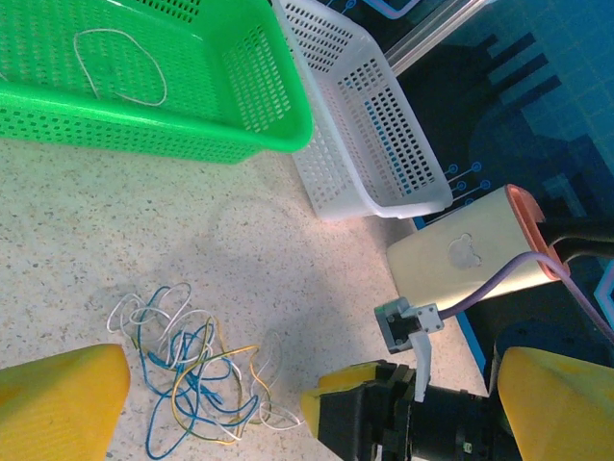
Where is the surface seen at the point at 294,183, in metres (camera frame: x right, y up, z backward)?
(-0.017, 0.065, -0.515)

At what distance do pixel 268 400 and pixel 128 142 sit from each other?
0.267 meters

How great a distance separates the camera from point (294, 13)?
1.775 feet

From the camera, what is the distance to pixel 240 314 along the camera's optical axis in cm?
37.1

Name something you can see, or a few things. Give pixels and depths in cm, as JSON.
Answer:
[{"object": "green perforated plastic basket", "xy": [241, 115], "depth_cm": 47.1}]

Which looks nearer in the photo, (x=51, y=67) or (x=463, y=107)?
(x=51, y=67)

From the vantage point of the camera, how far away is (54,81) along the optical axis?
0.333m

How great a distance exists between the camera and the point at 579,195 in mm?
588

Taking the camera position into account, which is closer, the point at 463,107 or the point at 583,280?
the point at 583,280

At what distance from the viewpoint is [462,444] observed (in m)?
0.268

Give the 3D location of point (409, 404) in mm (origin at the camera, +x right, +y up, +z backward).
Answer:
(76, -128, -275)

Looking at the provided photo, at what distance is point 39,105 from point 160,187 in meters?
0.149

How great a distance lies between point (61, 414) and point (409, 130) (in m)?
0.639

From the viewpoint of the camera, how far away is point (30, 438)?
0.209 feet

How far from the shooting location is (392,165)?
0.650 metres

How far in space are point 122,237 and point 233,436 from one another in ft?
0.638

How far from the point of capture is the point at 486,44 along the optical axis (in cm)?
66.2

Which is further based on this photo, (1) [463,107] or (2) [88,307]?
(1) [463,107]
